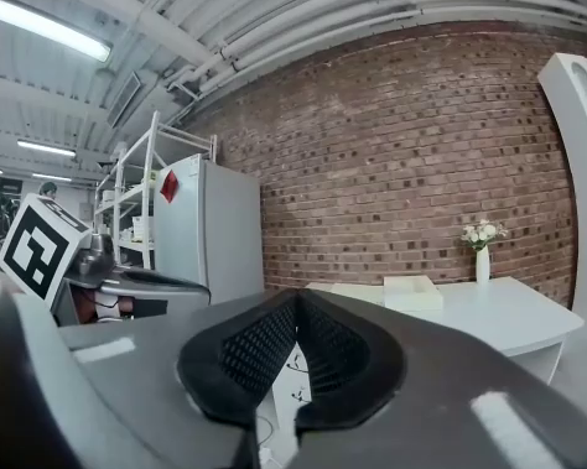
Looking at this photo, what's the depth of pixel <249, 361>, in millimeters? 72
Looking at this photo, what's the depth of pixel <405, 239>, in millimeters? 949
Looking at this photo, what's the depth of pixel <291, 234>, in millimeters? 1284
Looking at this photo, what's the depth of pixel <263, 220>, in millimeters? 1391
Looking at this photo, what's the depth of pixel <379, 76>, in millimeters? 873
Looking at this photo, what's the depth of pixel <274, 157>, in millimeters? 1300
